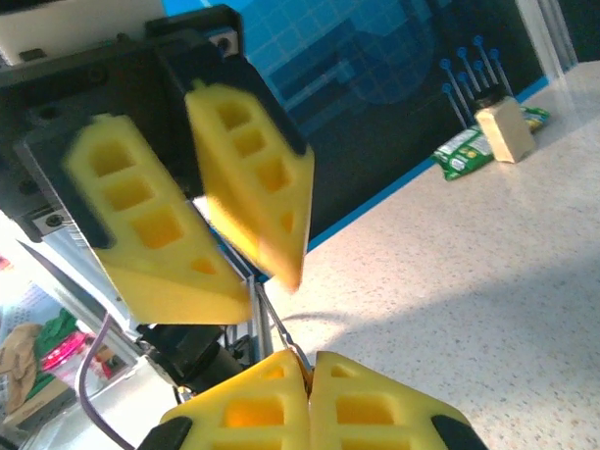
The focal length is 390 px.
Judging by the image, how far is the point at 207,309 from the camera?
97mm

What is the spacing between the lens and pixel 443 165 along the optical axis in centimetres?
65.7

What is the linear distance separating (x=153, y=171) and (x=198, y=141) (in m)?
0.027

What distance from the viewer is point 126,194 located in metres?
0.099

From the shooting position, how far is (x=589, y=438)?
0.232 metres

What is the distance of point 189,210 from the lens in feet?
0.327

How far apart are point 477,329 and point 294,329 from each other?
0.842ft

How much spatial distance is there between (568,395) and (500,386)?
45 mm

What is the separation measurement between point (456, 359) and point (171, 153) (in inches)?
12.01

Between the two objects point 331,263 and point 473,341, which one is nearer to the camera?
point 473,341

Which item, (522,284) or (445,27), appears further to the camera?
(445,27)

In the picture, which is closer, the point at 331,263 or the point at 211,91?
the point at 211,91

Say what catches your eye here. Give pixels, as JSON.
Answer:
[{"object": "key", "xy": [281, 330]}]

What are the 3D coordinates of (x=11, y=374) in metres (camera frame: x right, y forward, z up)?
(-0.701, 0.923, -0.362)

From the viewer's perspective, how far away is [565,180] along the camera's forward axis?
44.7 centimetres

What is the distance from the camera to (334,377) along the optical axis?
76 millimetres

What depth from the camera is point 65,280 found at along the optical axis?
67.1 centimetres

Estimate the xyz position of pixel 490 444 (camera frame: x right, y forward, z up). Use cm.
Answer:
(13.4, 26.3, -15.5)
